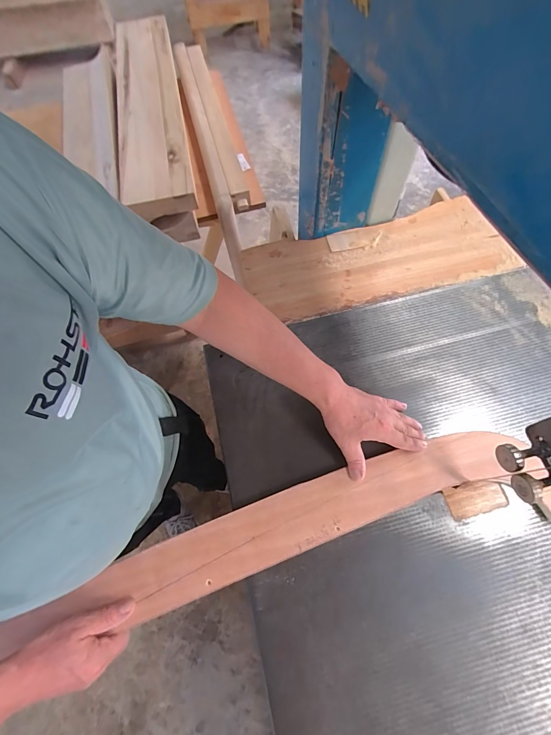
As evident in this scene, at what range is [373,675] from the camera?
1.293 feet

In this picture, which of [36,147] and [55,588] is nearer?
[36,147]

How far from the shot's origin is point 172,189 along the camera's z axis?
0.754m

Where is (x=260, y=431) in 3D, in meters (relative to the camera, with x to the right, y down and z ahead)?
(-0.023, 0.102, 0.517)

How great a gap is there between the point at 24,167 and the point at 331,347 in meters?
0.456

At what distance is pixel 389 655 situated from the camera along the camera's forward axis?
401 mm

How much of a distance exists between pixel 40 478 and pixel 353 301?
524mm

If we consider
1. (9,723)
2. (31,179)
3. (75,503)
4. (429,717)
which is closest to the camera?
(31,179)

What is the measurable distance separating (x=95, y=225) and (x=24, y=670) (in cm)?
45.9

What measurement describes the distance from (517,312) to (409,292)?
0.622ft

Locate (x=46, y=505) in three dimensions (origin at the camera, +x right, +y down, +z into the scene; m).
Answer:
(-0.189, 0.114, 0.270)

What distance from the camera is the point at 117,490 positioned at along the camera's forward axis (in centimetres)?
34.6

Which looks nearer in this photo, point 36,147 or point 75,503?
point 36,147

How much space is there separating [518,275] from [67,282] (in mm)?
722

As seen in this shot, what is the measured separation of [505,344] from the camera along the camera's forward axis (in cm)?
56.2

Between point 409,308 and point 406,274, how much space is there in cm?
7.6

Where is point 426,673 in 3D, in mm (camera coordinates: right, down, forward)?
(181, 368, 394)

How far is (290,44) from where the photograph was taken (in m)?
1.933

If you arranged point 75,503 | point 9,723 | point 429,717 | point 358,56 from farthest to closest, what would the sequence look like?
point 9,723 > point 429,717 > point 358,56 > point 75,503

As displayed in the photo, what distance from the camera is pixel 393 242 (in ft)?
2.144

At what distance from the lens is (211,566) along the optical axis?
0.435m

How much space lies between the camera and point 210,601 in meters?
1.152

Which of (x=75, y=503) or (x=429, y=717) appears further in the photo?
(x=429, y=717)
